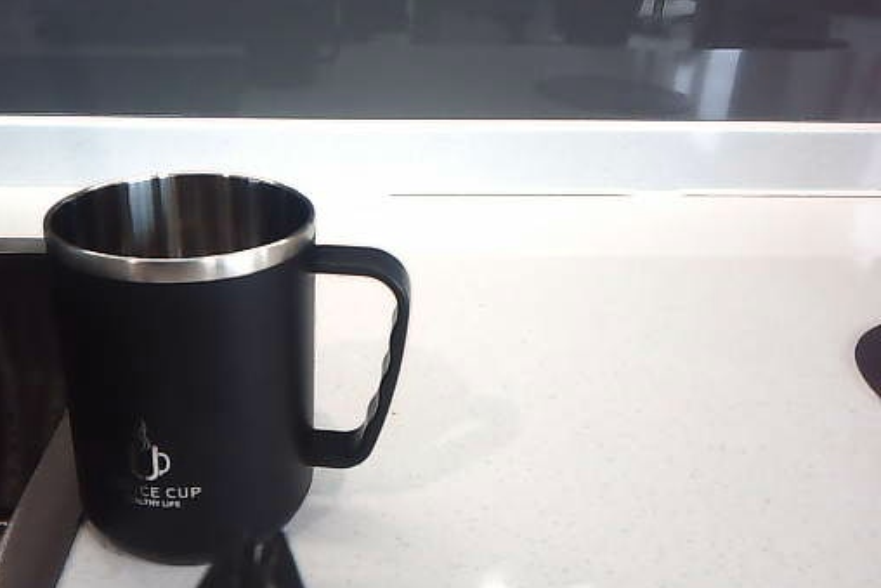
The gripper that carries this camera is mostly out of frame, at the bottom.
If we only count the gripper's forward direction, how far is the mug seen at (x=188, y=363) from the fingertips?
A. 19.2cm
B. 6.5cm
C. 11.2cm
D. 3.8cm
C.
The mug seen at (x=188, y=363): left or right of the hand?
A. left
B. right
A.
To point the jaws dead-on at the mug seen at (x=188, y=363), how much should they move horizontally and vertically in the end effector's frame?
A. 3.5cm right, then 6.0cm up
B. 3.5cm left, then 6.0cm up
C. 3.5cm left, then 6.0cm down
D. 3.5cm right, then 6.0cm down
C.
